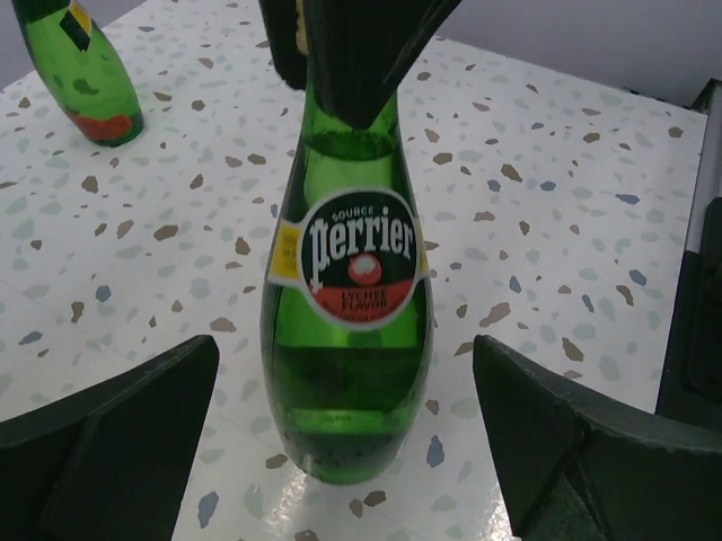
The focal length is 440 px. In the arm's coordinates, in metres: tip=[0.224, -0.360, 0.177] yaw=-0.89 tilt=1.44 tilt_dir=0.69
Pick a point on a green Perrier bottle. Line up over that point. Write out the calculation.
Green Perrier bottle: pixel (346, 318)
Going straight down, the gripper lands at: (343, 346)
Gap right in the picture ≈ 0.002 m
Gap up in the picture ≈ 0.001 m
Picture right, in the arm's axes = (cos(yaw), sin(yaw)) = (cos(-0.89), sin(-0.89)) = (0.629, -0.777)
Picture up, in the arm's axes = (-sin(yaw), cos(yaw)) = (0.777, 0.629)
Move = gap right · picture right + gap up · picture up = 0.002 · (0.629, -0.777) + 0.001 · (0.777, 0.629) = (0.002, -0.001) m
New position = tip + move = (0.224, -0.360) + (0.002, -0.001) = (0.226, -0.361) m
Length of the move = √(0.002² + (-0.001)²) = 0.002 m
Lined up already (within 0.02 m)? 0.002 < 0.02, so yes
